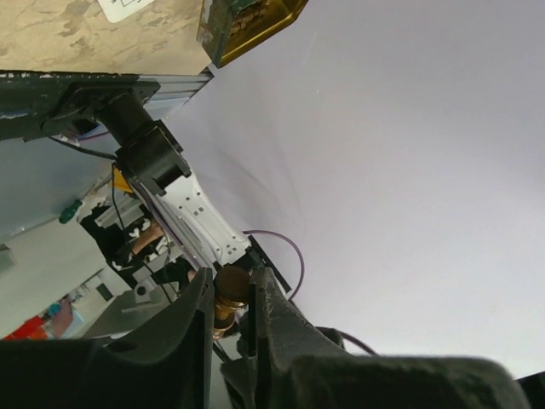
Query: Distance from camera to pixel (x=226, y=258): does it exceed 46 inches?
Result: no
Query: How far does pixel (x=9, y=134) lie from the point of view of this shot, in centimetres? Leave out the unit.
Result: 42.4
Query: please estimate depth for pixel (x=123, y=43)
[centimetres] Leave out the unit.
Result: 43.3
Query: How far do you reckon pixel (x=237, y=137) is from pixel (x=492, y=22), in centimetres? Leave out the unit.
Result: 50.8
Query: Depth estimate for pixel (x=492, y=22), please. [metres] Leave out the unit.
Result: 0.627
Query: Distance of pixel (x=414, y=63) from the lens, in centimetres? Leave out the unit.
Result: 67.5
